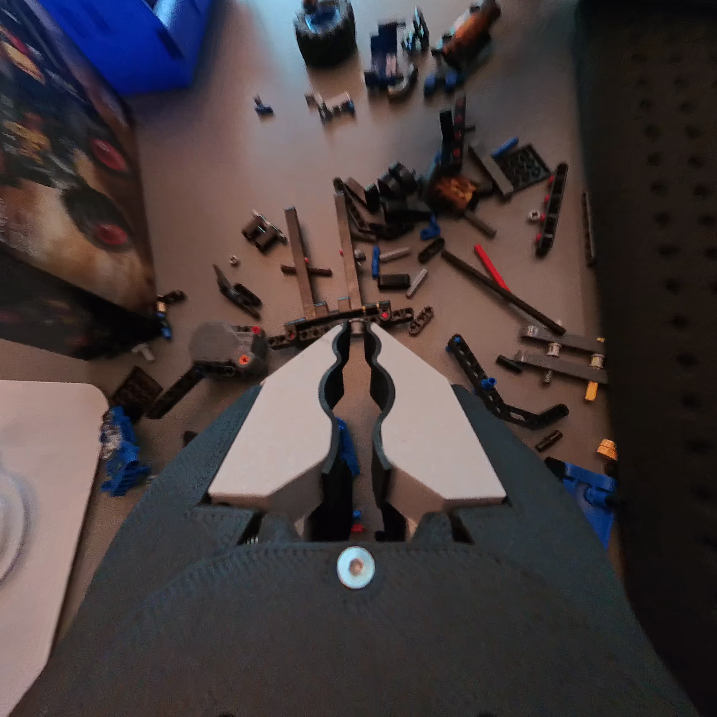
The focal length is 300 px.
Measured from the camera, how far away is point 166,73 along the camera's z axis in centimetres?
29.8

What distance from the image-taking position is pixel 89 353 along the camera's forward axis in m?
0.237

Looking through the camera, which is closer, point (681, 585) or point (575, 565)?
point (575, 565)

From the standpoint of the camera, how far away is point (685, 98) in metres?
0.195

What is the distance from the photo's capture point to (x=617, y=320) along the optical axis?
0.573ft

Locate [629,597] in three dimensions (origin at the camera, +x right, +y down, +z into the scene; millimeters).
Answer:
(134, 118, 149)

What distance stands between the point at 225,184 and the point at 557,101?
282 millimetres

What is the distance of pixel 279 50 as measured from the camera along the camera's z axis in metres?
0.304

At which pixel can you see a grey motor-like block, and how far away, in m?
(229, 349), 0.203 m

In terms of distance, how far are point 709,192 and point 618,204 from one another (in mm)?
46

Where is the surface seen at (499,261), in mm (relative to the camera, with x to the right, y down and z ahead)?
(99, -68, 211)

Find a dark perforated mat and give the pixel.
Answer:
(659, 271)

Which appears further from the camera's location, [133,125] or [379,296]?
[133,125]

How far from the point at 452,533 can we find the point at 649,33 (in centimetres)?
35.6

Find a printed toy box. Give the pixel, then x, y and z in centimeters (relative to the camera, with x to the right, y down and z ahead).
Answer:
(66,194), at (-19.0, -10.7, 19.6)

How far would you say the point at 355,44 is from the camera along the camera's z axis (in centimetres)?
28.4

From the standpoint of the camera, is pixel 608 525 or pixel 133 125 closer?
pixel 608 525

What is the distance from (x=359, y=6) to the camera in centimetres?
30.0

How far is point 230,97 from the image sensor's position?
0.299m

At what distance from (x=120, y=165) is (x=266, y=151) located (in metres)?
0.126

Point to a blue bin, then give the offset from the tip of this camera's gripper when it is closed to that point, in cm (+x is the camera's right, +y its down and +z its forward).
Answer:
(128,42), offset (-20.9, -27.1, 12.1)
